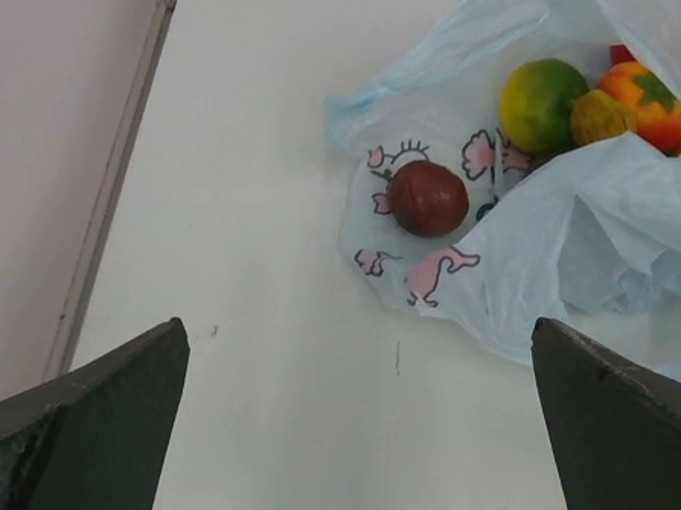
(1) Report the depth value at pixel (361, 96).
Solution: 0.358 m
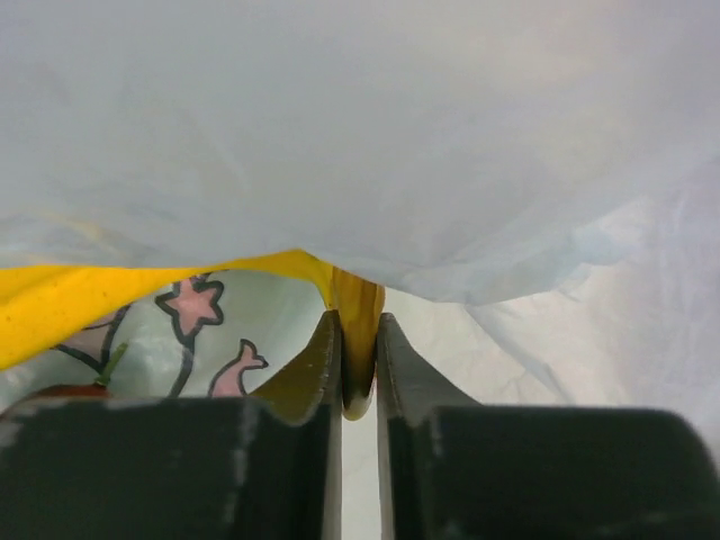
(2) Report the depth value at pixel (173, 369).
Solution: 0.208 m
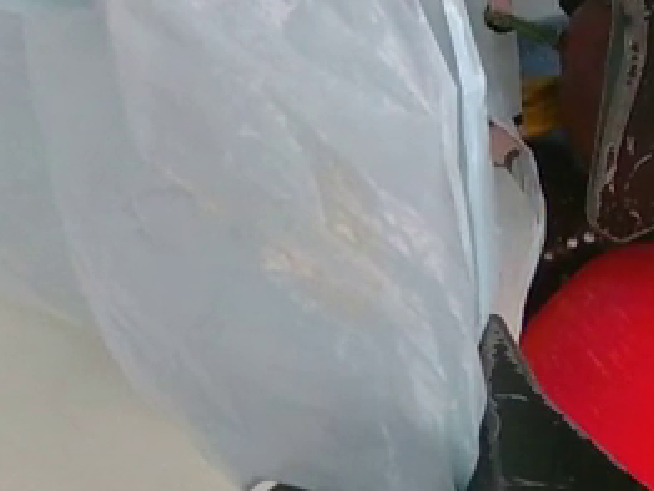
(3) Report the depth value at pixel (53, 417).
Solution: 0.337 m
